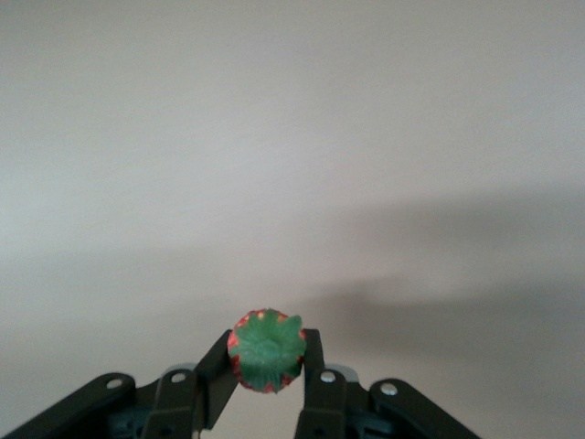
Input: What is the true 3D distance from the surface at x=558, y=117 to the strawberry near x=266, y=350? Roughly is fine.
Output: 20 centimetres
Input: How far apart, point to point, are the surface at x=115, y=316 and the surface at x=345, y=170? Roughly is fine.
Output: 20 centimetres
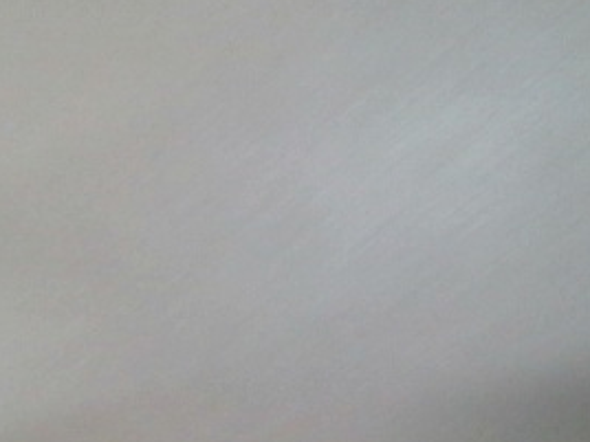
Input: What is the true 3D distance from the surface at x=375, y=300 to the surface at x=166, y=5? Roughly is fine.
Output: 10 centimetres
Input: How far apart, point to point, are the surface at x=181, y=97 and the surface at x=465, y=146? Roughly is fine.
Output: 7 centimetres
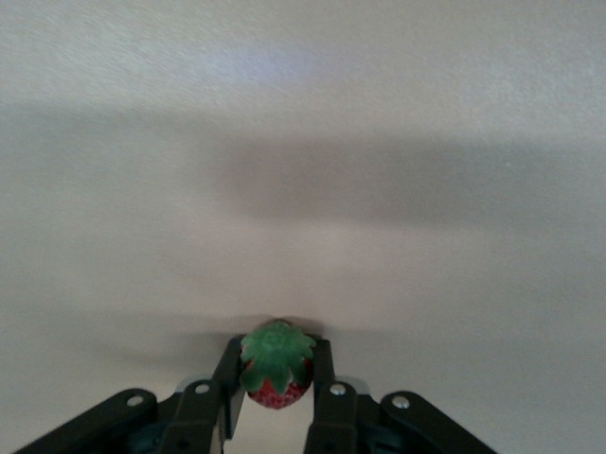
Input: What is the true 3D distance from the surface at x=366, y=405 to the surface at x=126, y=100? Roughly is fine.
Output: 13 centimetres
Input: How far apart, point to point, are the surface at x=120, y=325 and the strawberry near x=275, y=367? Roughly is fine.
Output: 7 centimetres
